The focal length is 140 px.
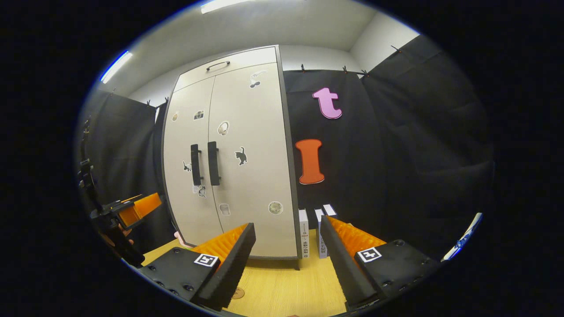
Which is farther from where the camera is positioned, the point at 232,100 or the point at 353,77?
the point at 353,77

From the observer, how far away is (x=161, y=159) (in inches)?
16.16

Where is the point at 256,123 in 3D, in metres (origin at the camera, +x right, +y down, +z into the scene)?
(-0.075, -0.125, 0.382)

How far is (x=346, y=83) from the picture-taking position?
889 mm

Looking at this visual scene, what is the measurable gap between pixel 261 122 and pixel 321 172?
0.623m

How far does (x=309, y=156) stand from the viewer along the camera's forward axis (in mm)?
879

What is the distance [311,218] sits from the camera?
89.6 cm

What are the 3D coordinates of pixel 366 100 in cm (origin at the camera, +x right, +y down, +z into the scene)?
(65.7, -54.6, 86.9)

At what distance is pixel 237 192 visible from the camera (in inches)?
14.80

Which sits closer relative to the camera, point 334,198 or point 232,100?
point 232,100

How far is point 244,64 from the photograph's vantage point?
1.340 feet

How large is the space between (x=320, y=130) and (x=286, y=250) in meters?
0.792

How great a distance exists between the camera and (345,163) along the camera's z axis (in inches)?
34.34

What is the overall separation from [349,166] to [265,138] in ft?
2.311

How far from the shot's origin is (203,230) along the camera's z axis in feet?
1.283

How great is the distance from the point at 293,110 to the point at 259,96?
548mm

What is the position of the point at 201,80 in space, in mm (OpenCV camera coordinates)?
(-340, -387, 423)

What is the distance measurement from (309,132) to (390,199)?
0.808 metres

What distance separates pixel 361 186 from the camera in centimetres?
85.9

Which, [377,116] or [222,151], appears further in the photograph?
[377,116]

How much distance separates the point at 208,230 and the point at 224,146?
0.334 m
